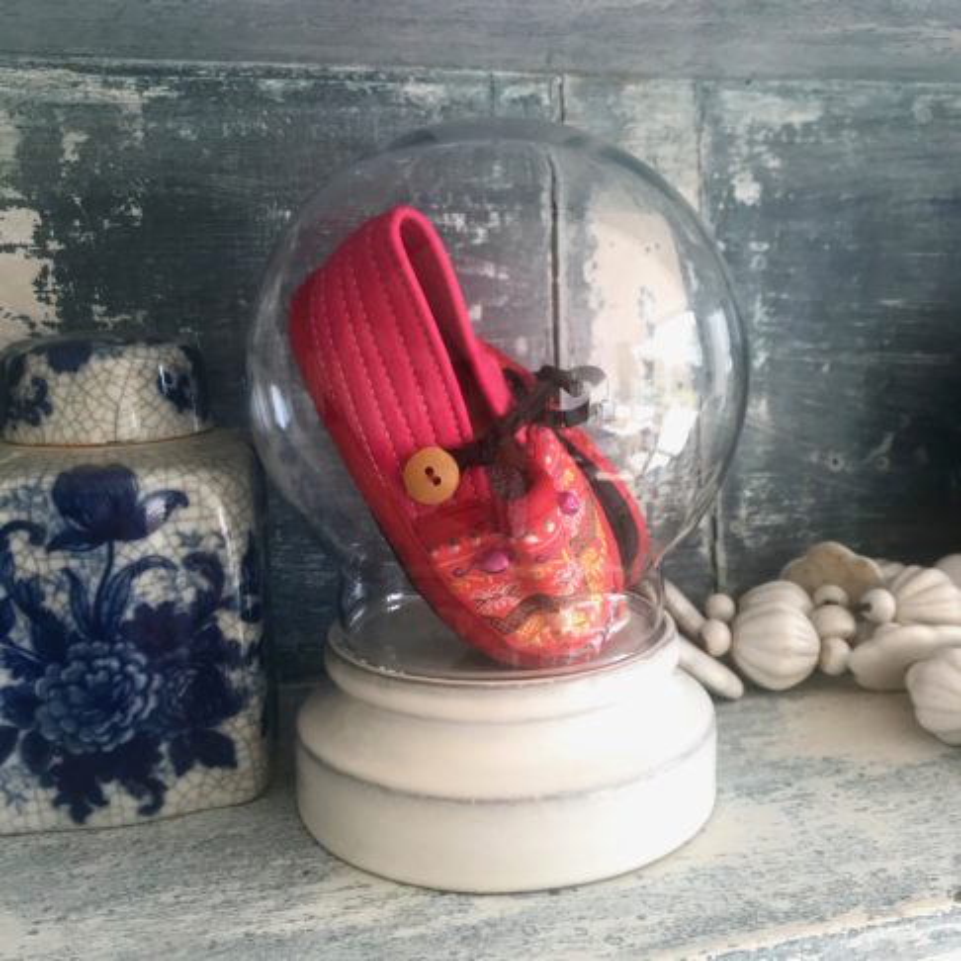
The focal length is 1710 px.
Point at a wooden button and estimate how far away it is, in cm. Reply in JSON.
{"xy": [432, 475], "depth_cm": 38.8}
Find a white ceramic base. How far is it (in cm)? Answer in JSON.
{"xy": [507, 772], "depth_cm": 38.9}
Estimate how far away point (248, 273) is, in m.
0.493
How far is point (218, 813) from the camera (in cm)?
42.9
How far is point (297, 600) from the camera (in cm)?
51.3
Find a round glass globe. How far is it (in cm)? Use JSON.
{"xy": [534, 303], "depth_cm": 48.6}
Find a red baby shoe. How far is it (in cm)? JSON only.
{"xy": [463, 453], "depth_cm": 39.7}
